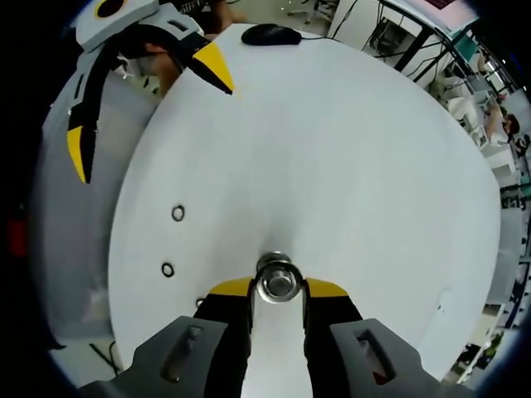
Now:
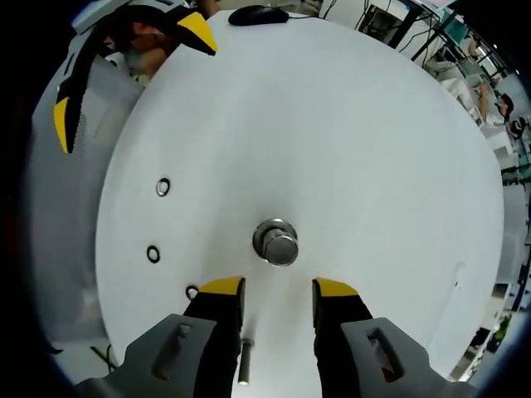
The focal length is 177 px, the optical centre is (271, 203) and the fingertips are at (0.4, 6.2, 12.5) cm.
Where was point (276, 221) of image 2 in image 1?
[278, 254]
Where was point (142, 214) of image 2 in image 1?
[157, 234]
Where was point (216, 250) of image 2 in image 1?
[224, 271]
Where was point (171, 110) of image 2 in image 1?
[184, 134]
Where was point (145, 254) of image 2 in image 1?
[160, 269]
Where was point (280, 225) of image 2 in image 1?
[281, 256]
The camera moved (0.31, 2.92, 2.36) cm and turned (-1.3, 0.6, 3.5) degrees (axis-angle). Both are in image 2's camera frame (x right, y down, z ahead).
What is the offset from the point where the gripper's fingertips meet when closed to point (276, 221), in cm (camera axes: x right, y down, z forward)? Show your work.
Match in image 1: (278, 254)
Lens distortion: too large to triangulate
Estimated depth ≈ 14.7 cm
Right of the camera = (x − centre x) × depth ÷ focal length = (276 − 271) × 14.7 ÷ 177 = 0.4 cm
Down from the camera = (y − centre y) × depth ÷ focal length = (221 − 203) × 14.7 ÷ 177 = 1.5 cm
From the fingertips = (right, down, depth) − fingertips = (0.4, 1.5, 14.7) − (0.4, 6.2, 12.5) = (0.0, -4.7, 2.2) cm
Between the fingers? no
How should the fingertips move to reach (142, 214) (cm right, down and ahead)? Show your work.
Match in image 1: (157, 234)
Lens distortion: too large to triangulate
Estimated depth ≈ 14.9 cm
Right of the camera ≈ -13.6 cm
Down from the camera ≈ 1.2 cm
From the fingertips = (right, down, depth) − fingertips = (-13.6, 1.2, 14.9) − (0.4, 6.2, 12.5) = (-14.0, -5.0, 2.4) cm
Between the fingers? no
